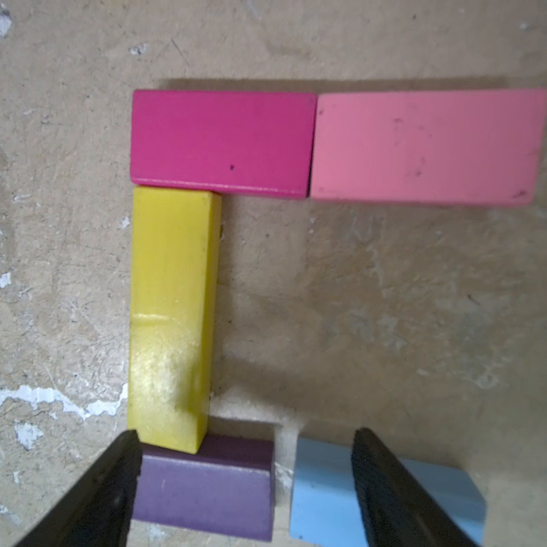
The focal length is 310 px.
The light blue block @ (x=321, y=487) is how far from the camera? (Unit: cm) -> I'd estimate 10.7 cm.
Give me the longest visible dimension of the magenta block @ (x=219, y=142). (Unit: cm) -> 6.0 cm end to end.
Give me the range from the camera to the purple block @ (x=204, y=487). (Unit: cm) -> Its depth is about 11.4 cm.
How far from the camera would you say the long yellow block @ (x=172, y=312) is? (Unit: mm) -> It's about 109 mm away.
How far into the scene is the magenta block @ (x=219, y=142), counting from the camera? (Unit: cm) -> Its depth is about 9.8 cm.
